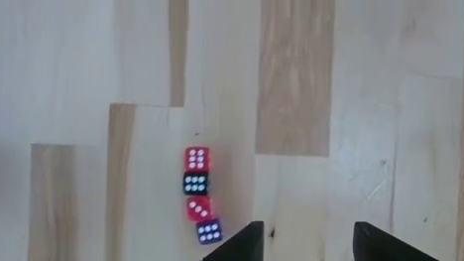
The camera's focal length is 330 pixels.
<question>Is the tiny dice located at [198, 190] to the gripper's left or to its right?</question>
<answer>left</answer>
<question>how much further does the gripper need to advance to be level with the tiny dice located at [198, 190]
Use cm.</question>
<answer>7.5 centimeters</answer>
